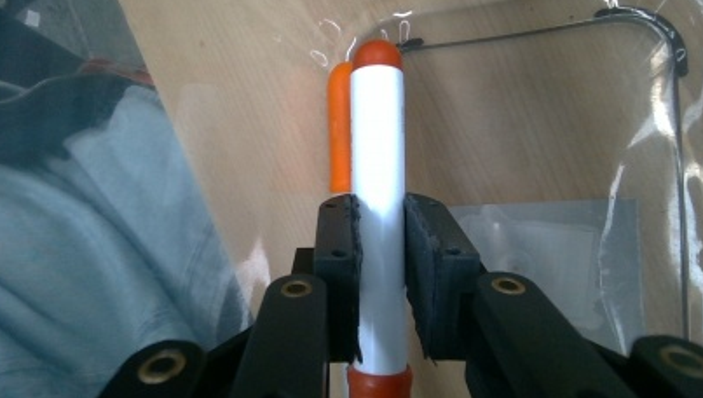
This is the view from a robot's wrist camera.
Question: how far behind pixel (588, 180), depth-wise, is pixel (164, 205)? Reply in plain English.
Answer: I'd say 94mm.

Question: With pixel (405, 386) as zero, what's the depth of pixel (414, 84)? Reply in plain English.
Answer: 48mm.

Question: So is pixel (253, 77) further from the camera than 400mm, would you say? Reply YES or NO.
Answer: NO.

Question: what's the gap in depth from pixel (649, 110) to pixel (365, 37)
Reply in plain English.
Answer: Around 26mm deeper.

